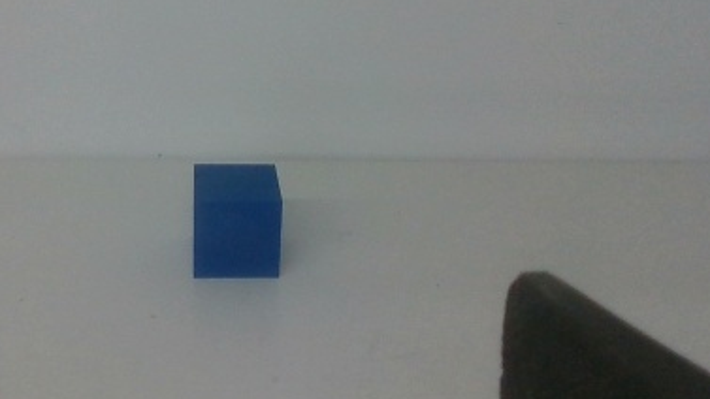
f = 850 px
Q: Estimate the distance between the fingertips and the blue cube near (240, 221).
A: 36.0 cm
